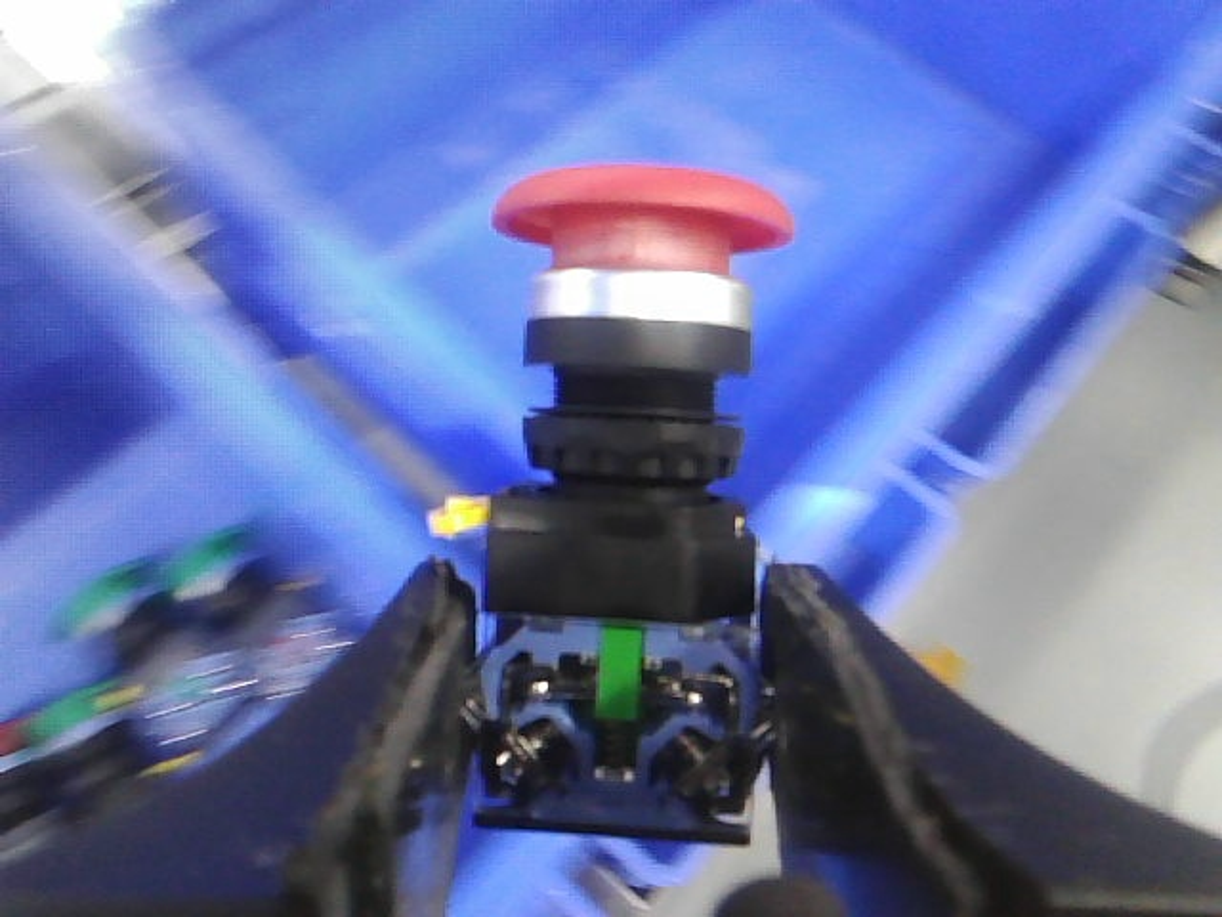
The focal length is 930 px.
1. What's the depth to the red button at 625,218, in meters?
0.107 m
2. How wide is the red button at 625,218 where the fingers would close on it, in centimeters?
1.1 cm
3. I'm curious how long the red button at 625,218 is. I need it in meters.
0.036 m
